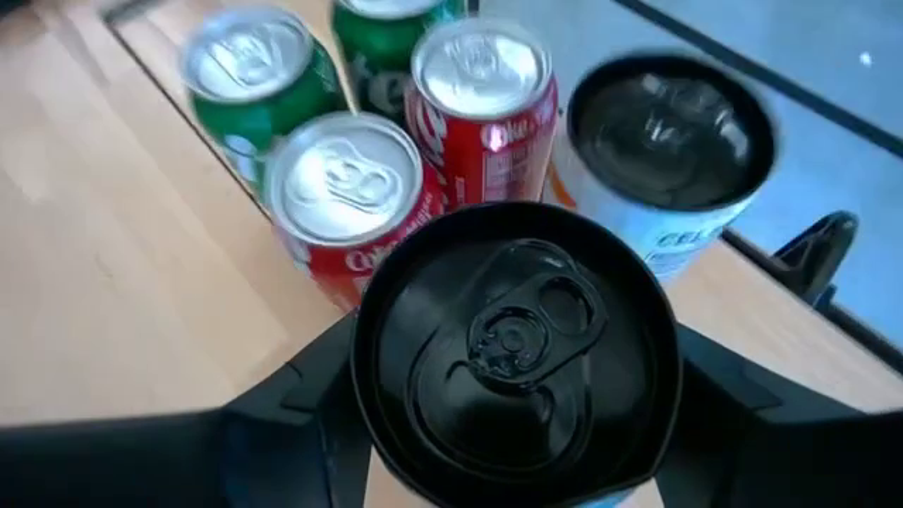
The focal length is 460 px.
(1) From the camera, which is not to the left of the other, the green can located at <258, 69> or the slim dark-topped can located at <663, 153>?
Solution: the slim dark-topped can
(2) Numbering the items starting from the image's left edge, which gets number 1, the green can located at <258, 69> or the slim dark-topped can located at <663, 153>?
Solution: the green can
